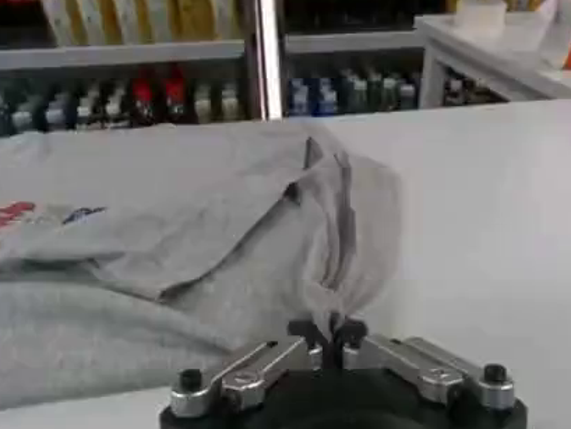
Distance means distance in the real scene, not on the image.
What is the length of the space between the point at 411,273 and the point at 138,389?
0.165 metres

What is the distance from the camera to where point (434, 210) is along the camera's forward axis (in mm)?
340

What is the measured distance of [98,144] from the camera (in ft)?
1.366

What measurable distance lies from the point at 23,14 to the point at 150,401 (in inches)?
45.80

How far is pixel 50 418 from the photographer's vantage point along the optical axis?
20.8 centimetres

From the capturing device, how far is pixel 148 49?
44.19 inches

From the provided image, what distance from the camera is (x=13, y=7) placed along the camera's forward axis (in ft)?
3.549

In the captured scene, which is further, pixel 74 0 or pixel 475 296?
pixel 74 0

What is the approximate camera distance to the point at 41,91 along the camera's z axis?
1320 millimetres

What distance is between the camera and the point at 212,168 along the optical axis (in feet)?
1.281

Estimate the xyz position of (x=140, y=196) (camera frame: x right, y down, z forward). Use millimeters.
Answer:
(-106, -13, 348)

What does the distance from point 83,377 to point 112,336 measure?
0.073 feet

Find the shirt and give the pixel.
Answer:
(145,274)

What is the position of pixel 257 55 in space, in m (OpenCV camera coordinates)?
(-0.064, -0.372, 1.106)

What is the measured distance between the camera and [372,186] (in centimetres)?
36.4

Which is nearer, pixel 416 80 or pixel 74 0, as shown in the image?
pixel 74 0

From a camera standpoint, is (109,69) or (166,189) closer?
(166,189)

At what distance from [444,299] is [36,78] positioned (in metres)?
1.412
